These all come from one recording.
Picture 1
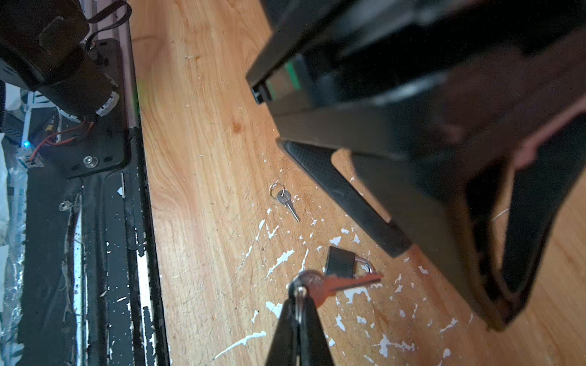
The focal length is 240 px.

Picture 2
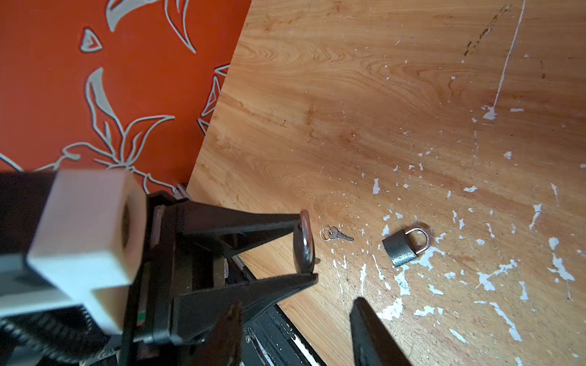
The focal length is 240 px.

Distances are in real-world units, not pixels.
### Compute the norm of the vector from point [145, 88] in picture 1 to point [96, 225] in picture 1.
17.9 centimetres

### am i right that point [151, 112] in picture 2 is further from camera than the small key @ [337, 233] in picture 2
Yes

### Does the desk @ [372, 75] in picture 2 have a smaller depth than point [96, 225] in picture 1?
No

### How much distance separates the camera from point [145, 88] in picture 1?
33.7 centimetres

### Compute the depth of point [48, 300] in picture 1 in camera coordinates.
24.7 centimetres

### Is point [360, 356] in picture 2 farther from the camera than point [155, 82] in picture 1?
No

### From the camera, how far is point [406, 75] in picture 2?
31.0 centimetres

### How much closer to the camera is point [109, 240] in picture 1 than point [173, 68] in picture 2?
31.3 centimetres

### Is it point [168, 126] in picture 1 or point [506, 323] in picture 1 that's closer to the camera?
Point [506, 323] in picture 1

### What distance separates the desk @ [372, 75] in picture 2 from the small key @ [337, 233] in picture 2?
22.0 centimetres

